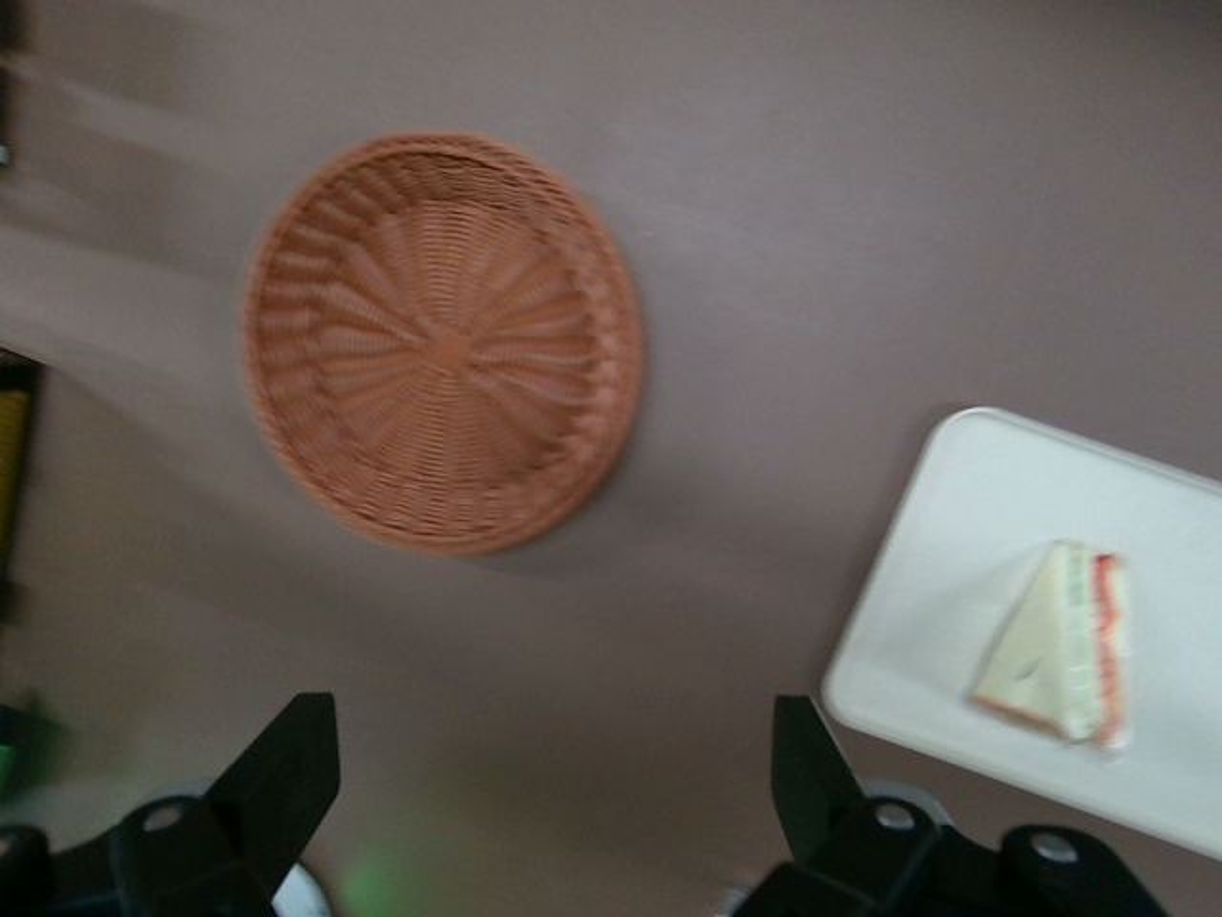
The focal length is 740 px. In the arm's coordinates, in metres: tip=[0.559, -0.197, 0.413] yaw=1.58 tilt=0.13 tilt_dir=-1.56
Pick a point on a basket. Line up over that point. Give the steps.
Basket: at (445, 341)
Spot straight below the gripper: (665, 448)
Offset right in the picture ≈ -0.165 m
Offset up in the picture ≈ 0.083 m
Picture right, in the arm's axes = (cos(yaw), sin(yaw)) = (cos(1.58), sin(1.58)) = (-0.009, 1.000)
Picture up, in the arm's axes = (-sin(yaw), cos(yaw)) = (-1.000, -0.009)
Move = offset right · picture right + offset up · picture up = -0.165 · (-0.009, 1.000) + 0.083 · (-1.000, -0.009) = (-0.082, -0.166) m
New position = tip + move = (0.559, -0.197) + (-0.082, -0.166) = (0.477, -0.363) m
Distance to move = √((-0.082)² + (-0.166)²) = 0.185 m
Lined up before the move (within 0.02 m)? 0.185 ≥ 0.02, so no
